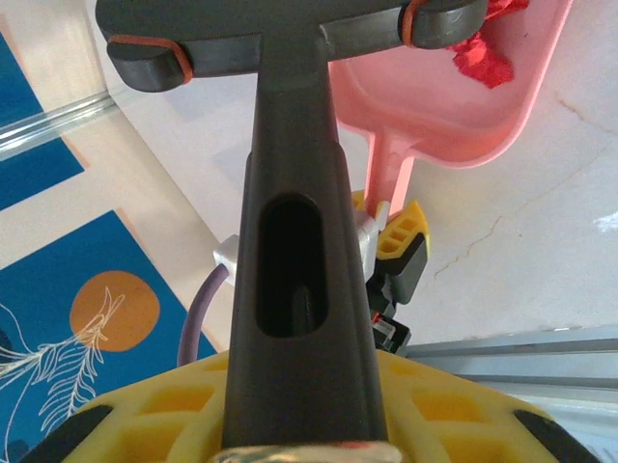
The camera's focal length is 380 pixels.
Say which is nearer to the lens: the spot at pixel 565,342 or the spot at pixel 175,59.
The spot at pixel 175,59 is the nearer one.
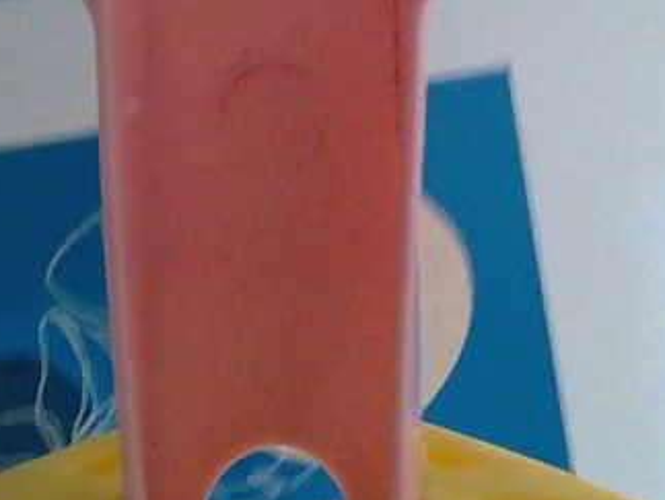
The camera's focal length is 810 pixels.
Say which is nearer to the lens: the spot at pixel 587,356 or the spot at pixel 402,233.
The spot at pixel 402,233 is the nearer one.
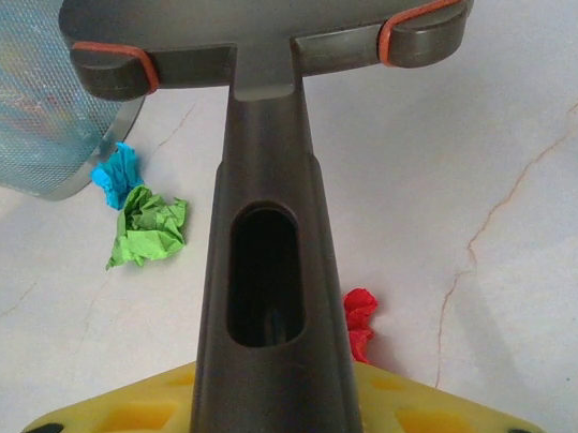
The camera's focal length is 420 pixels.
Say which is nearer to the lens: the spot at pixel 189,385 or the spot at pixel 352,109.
The spot at pixel 189,385 is the nearer one.
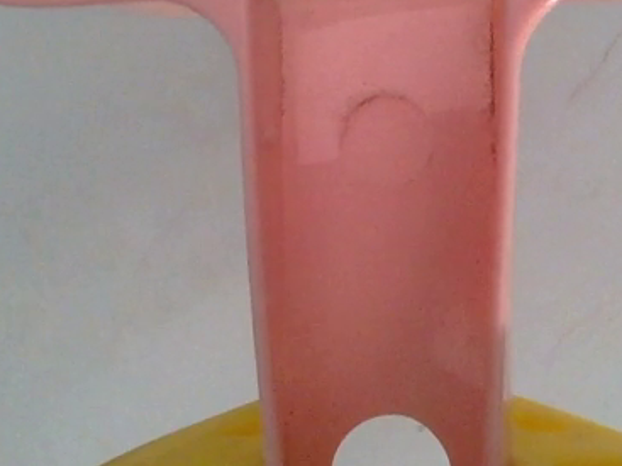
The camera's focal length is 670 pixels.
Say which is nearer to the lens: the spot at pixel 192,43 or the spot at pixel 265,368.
The spot at pixel 265,368 is the nearer one.
